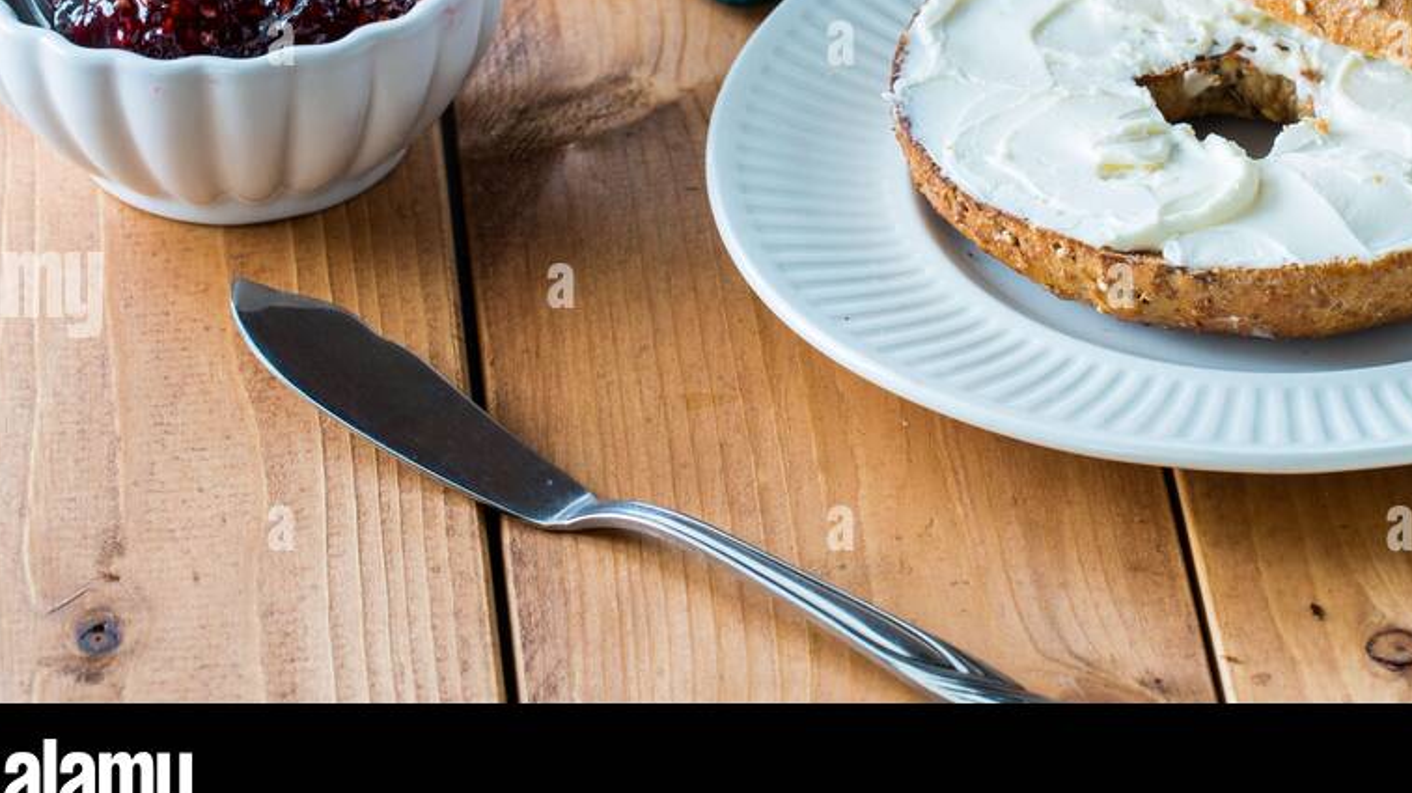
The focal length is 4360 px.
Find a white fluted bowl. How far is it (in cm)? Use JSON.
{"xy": [222, 97], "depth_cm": 66.7}
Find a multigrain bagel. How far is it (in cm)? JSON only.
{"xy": [1140, 139], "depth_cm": 67.1}
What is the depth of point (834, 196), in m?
0.692
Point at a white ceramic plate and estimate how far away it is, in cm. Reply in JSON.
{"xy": [1204, 390], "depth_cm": 65.0}
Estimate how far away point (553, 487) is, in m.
0.651
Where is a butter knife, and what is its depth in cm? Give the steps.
Pixel: (543, 489)
Opposite edges: (232, 316), (1032, 700)
Apparent span = √((1032 − 232)² + (700 − 316)²) = 887 px
Real span ≈ 13.4 cm
Depth = focal length × real span ÷ apparent span = 4360 × 13.4 ÷ 887 = 65.9 cm
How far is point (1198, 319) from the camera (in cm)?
65.5
